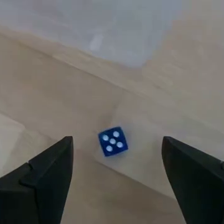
Q: How big is the gap between the gripper tips and the tiny blue die at x=113, y=142 in millimeters?
A: 6
